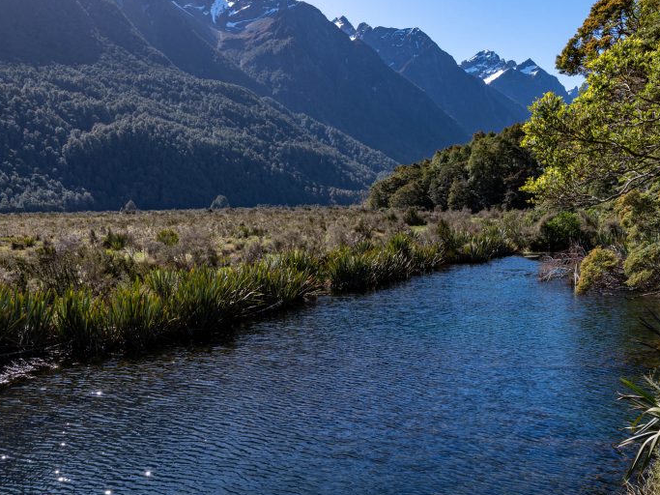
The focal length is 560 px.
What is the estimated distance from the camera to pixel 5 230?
38.7 m

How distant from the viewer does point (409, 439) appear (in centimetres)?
904

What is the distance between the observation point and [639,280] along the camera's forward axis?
16280 mm

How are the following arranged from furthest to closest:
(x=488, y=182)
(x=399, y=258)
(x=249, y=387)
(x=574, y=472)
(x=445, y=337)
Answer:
(x=488, y=182) → (x=399, y=258) → (x=445, y=337) → (x=249, y=387) → (x=574, y=472)

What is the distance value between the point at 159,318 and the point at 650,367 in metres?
11.8

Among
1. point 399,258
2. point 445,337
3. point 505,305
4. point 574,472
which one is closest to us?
point 574,472

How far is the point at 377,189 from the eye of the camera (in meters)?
69.8

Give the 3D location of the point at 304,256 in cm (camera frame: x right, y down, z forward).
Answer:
(-102, 39, 2350)

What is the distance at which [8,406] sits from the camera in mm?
10467

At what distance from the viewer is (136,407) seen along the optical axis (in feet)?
34.3

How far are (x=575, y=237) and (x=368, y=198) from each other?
40674 millimetres

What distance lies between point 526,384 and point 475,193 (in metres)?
46.7

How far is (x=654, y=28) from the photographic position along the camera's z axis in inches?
657

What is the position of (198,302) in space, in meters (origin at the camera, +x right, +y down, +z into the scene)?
(-3.64, 1.52, 15.85)

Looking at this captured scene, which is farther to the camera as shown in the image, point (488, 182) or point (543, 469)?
point (488, 182)

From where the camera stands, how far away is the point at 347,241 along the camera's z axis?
28810 mm

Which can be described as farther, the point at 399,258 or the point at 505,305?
the point at 399,258

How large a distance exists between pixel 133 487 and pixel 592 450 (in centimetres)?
664

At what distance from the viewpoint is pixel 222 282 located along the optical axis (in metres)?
17.0

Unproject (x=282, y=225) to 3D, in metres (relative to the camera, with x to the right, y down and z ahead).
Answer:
(-3.32, -1.55, 40.16)

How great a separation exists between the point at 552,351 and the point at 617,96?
6.78m

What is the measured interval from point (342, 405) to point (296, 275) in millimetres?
10583

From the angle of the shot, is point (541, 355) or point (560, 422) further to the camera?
point (541, 355)
